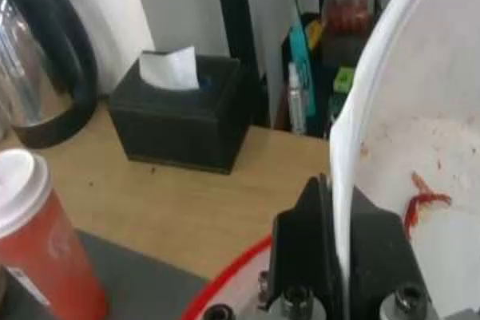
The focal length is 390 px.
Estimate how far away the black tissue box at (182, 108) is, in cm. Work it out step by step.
Physical size ≈ 22.9 cm
Endpoints: (110, 99), (250, 118)
Size in the image = √((250 − 110)² + (118 − 99)²) = 141 px
Distance from the camera = focal length × physical size / size in the image = 390 × 22.9 / 141 = 63.3 cm
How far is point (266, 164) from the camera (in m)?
0.66
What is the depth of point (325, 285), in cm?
9.8
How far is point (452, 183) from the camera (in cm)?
19.8
